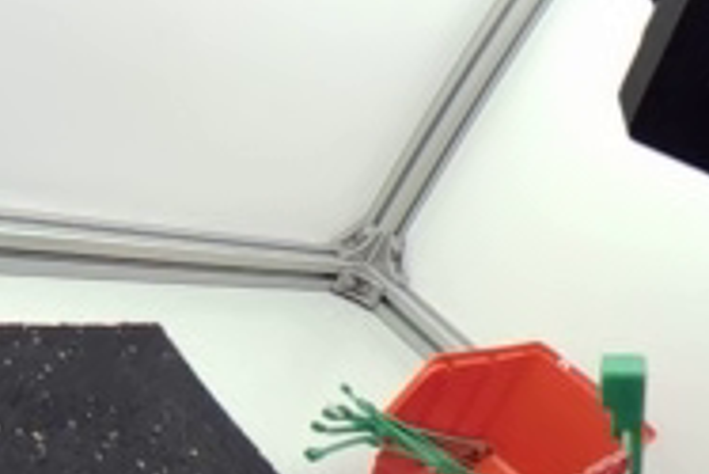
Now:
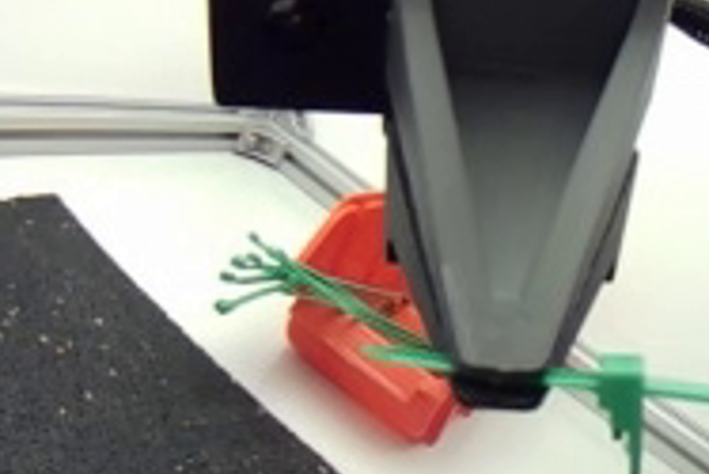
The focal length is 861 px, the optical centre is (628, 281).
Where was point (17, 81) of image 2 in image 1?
[126, 210]
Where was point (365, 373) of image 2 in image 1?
out of view
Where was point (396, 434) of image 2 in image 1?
out of view
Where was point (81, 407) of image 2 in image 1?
out of view
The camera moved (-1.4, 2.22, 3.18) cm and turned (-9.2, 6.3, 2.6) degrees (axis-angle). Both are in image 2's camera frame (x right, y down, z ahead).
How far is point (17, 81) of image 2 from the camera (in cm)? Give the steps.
Match in image 1: (126, 210)
Lens distortion: too large to triangulate
Depth ~ 57.5 cm
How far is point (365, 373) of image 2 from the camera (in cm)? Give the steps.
Match in image 1: out of view, so can't triangulate
Depth ~ 55.0 cm
